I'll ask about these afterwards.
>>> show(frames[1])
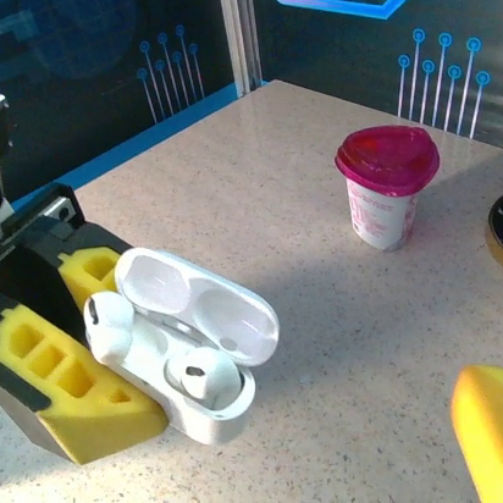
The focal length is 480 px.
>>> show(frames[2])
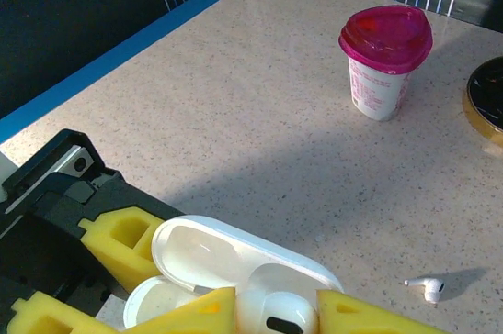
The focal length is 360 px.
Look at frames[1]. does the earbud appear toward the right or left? left
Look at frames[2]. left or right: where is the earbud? right
